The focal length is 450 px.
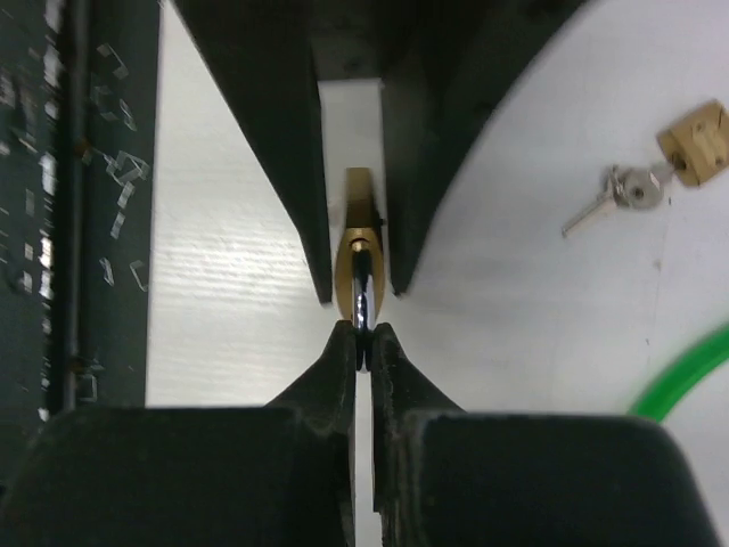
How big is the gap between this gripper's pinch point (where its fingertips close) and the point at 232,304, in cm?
8.3

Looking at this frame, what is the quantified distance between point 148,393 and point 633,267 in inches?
9.33

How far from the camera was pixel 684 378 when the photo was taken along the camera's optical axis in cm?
20.9

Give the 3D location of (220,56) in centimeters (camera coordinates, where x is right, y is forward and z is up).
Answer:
(-2.6, 7.9, 3.9)

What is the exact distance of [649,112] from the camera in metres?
0.206

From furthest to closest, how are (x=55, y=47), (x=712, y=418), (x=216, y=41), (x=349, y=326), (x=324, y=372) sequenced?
(x=712, y=418) → (x=55, y=47) → (x=349, y=326) → (x=324, y=372) → (x=216, y=41)

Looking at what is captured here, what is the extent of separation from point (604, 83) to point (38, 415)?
0.992ft

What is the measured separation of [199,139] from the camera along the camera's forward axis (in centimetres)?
19.8

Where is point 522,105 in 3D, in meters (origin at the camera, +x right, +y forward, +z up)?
(0.070, 0.203, 0.079)

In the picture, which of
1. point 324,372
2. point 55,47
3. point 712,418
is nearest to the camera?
point 324,372

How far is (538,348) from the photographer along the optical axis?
0.212m

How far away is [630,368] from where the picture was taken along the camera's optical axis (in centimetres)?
21.5

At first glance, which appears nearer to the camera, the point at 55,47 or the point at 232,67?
the point at 232,67

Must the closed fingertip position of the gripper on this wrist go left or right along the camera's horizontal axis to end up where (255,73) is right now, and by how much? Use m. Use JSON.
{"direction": "left", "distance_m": 0.021}

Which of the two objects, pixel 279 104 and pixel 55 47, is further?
pixel 55 47

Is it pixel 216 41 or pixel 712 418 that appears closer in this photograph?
pixel 216 41

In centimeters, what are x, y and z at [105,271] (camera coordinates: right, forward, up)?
(-12.9, 21.7, 0.3)

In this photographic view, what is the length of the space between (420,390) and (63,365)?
0.658 feet

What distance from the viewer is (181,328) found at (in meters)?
0.205

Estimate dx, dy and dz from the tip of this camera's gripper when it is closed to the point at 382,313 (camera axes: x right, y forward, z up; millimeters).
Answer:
(7, 58, 2)

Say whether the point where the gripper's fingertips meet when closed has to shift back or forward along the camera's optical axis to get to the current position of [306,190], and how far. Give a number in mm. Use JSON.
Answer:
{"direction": "back", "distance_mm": 31}

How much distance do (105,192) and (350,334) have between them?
0.160m

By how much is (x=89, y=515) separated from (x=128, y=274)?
21.3 cm

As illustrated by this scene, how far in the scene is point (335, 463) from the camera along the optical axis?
0.050 meters

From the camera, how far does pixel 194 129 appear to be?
0.198 metres

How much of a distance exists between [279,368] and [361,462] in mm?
107

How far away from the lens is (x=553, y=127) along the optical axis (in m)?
0.205
